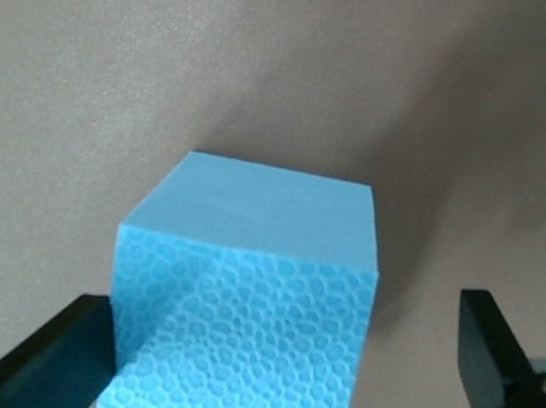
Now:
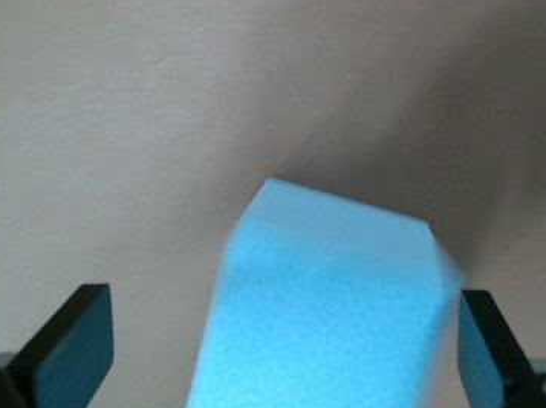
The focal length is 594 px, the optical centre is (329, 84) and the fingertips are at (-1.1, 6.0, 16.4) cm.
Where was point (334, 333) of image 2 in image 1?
[254, 321]
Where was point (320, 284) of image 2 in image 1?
[232, 265]
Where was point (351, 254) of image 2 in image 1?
[270, 228]
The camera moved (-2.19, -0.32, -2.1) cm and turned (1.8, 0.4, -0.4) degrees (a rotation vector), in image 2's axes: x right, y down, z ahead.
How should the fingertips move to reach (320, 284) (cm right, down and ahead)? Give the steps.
Same point in image 1: (232, 265)
Lens distortion: small
With the camera's turn undone = (232, 265) rotated by (-1.8, -0.4, 0.4) degrees = (225, 285)
Disparity in x = 225 - 320 = -95 px
Pixels from centre = 225 - 329 = -104 px
Depth = (focal length × move right - pixels from centre × move ahead) / disparity = (594 × (-2.19) - (-104) × (-2.1)) / (-95) = (-1300.86 - 218.4) / (-95) = -1519.26 / (-95) = 16.0 cm
Right of the camera = (x - centre x) × depth / focal length = (320 - 329) × 16.0 / 594 = -0.2 cm
Down from the camera = (y - centre y) × depth / focal length = (284 - 84) × 16.0 / 594 = 5.4 cm
Offset = (right, down, depth) - fingertips = (-0.2, 5.4, 16.0) - (-1.1, 6.0, 16.4) = (0.9, -0.6, -0.4) cm
Is that point where the fingertips would close? yes
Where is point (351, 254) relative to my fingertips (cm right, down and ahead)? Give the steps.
Same point in image 1: (270, 228)
Lens distortion: small
With the camera's turn undone = (270, 228) rotated by (-1.8, -0.4, 0.4) degrees = (264, 248)
Disparity in x = 264 - 351 = -87 px
Pixels from centre = 264 - 329 = -65 px
Depth = (focal length × move right - pixels from centre × move ahead) / disparity = (594 × (-2.19) - (-65) × (-2.1)) / (-87) = (-1300.86 - 136.5) / (-87) = -1437.36 / (-87) = 16.5 cm
Right of the camera = (x - centre x) × depth / focal length = (351 - 329) × 16.5 / 594 = 0.6 cm
Down from the camera = (y - centre y) × depth / focal length = (254 - 84) × 16.5 / 594 = 4.7 cm
Offset = (right, down, depth) - fingertips = (0.6, 4.7, 16.5) - (-1.1, 6.0, 16.4) = (1.7, -1.3, 0.1) cm
Is that point where the fingertips would close? maybe
